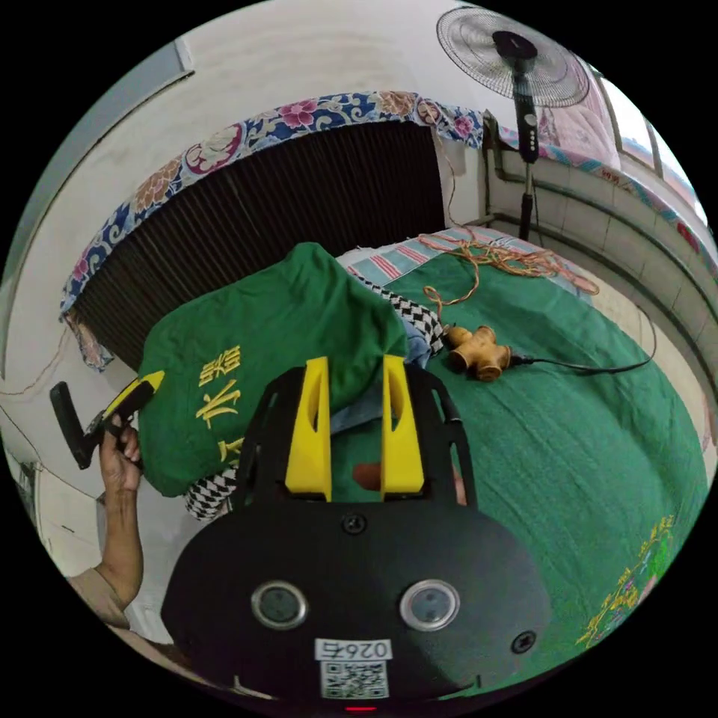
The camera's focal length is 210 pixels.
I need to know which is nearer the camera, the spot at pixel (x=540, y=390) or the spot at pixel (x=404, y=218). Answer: the spot at pixel (x=540, y=390)
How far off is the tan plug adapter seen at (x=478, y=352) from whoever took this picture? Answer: 11.6 inches
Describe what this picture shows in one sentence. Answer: A gripper with yellow jaws is held over a bed with green fabric, a tan multi-way plug adapter and a coiled cord on it, while a person's hand holds another yellow and black tool at the left and a fan stands at the back.
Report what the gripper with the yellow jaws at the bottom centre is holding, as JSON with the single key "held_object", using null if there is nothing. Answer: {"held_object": null}
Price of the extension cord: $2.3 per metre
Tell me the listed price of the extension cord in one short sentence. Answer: The extension cord is listed at $2.3 per metre.
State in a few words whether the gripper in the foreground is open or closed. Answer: It is open.
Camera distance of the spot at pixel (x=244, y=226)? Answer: 17.4 inches
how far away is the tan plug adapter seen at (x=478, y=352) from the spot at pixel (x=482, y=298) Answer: 6.5 inches
